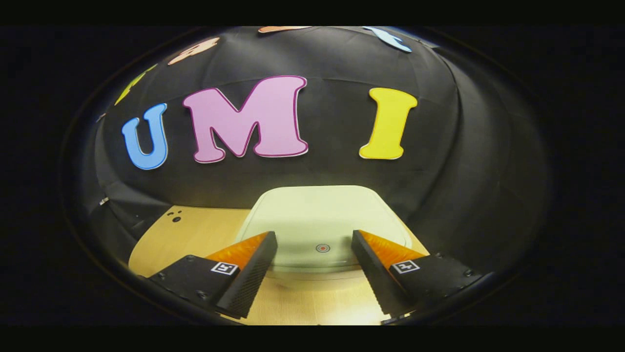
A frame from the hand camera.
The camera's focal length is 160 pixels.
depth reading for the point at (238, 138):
38.9 cm
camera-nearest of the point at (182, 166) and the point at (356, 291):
The point at (356, 291)
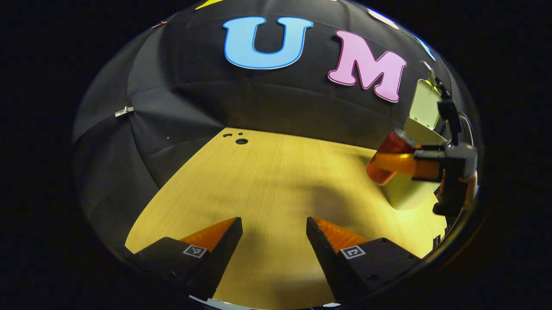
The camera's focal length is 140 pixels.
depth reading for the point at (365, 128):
54.7 cm
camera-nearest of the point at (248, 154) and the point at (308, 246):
The point at (308, 246)
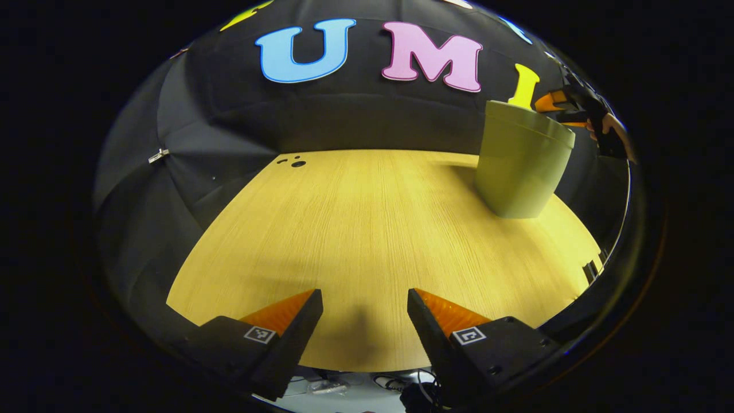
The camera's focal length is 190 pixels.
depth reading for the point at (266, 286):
23.2 cm
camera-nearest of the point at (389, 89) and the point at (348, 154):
The point at (389, 89)
